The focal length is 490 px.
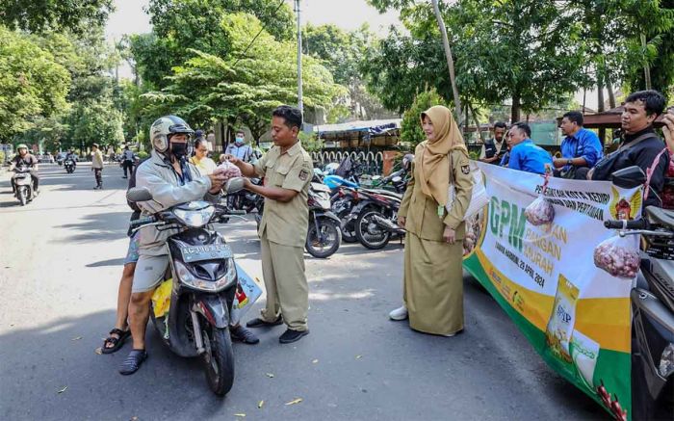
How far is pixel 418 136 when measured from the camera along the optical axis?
11742mm

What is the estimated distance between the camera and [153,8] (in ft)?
78.3

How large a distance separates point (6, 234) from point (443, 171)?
821cm

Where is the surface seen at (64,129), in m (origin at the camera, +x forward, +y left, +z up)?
(59.41, 33.23, 9.88)

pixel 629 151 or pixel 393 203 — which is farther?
pixel 393 203

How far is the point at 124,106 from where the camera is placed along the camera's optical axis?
5812 cm

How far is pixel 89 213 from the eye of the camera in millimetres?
11141

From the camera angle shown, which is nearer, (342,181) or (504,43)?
(342,181)

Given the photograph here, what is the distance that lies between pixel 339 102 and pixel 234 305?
38135 mm

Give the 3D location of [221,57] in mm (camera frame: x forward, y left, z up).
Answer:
(23328, 5519, 7343)

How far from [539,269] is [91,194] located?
52.0 ft

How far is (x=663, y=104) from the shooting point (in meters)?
3.18

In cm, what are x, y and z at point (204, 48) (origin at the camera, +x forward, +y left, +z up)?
(2311, 629, 769)

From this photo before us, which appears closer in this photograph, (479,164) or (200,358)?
(200,358)

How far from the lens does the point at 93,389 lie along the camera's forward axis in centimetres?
306

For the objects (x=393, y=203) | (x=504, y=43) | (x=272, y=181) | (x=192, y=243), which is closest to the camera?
(x=192, y=243)

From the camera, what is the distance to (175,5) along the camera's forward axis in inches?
929

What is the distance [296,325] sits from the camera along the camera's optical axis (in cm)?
381

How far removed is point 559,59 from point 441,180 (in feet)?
32.6

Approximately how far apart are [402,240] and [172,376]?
16.7 ft

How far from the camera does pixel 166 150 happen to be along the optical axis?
328cm

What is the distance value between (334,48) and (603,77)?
2914 centimetres

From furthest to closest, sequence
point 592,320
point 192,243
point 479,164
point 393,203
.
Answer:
point 393,203, point 479,164, point 192,243, point 592,320
